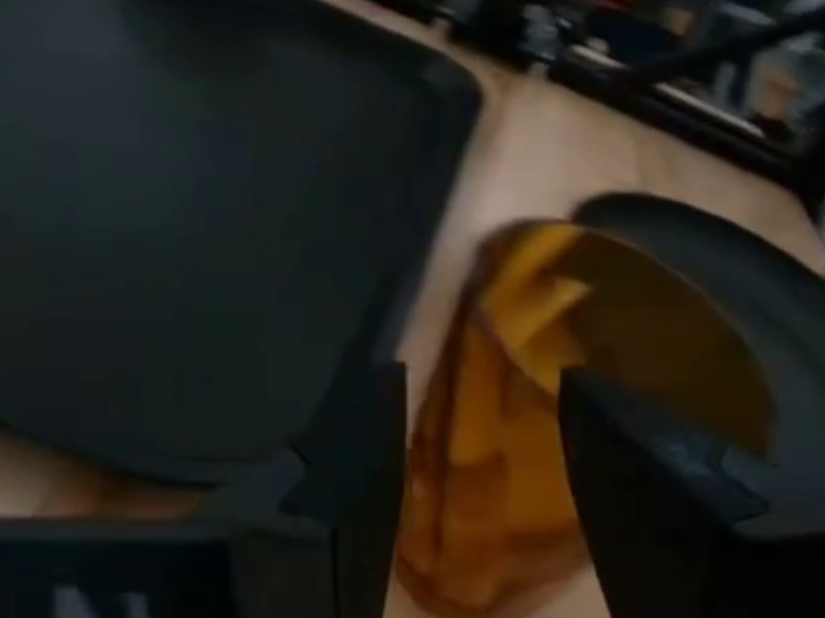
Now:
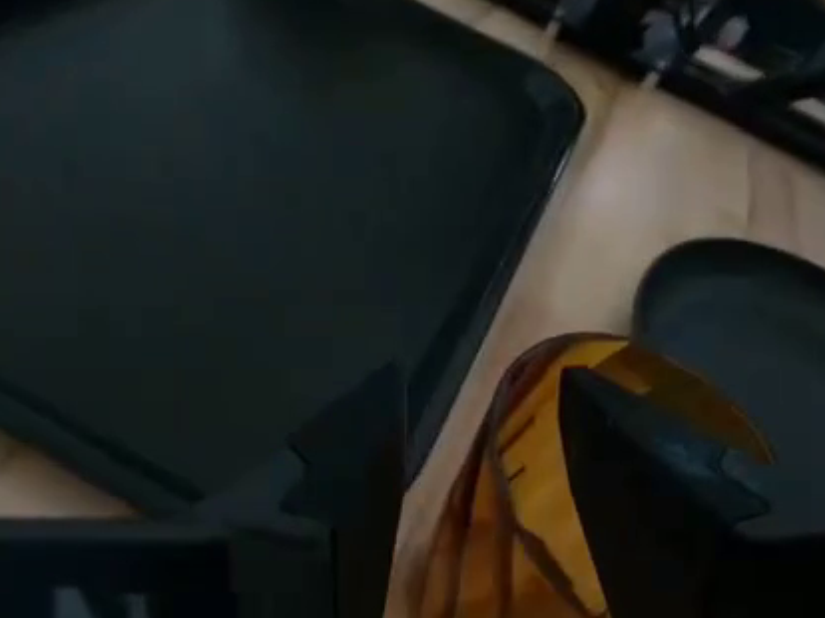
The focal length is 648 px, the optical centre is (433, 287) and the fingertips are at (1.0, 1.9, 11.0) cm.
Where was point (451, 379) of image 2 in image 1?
[385, 347]
